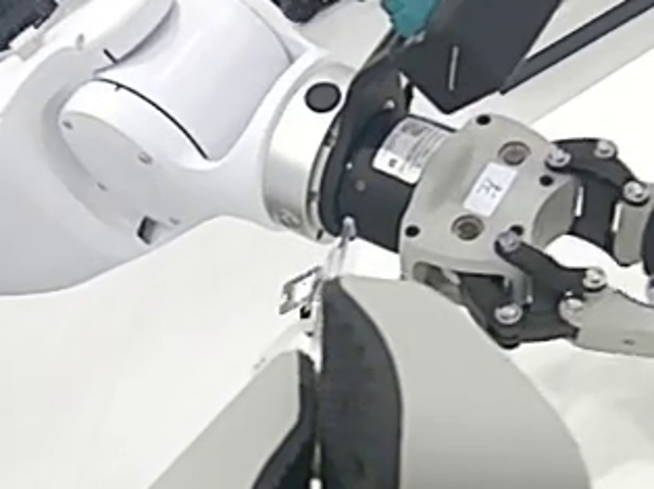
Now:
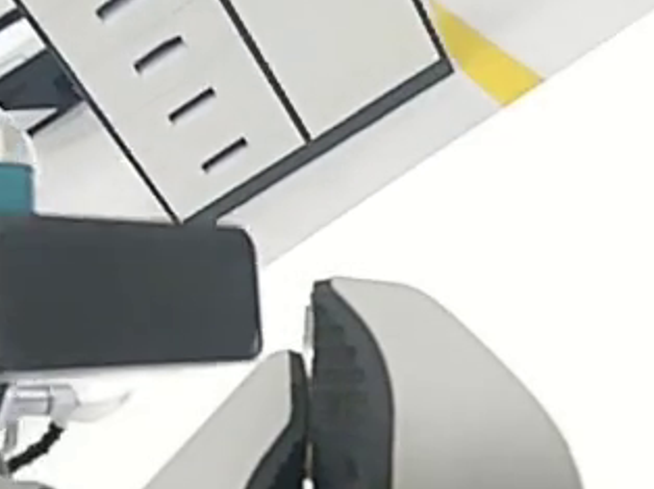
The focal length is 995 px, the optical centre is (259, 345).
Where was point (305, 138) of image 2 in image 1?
out of view
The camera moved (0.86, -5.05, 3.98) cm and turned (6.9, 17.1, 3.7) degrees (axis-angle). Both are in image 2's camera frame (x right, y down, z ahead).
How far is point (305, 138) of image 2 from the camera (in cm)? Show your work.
Same point in image 1: out of view, so can't triangulate
Depth by eye ≈ 234.1 cm
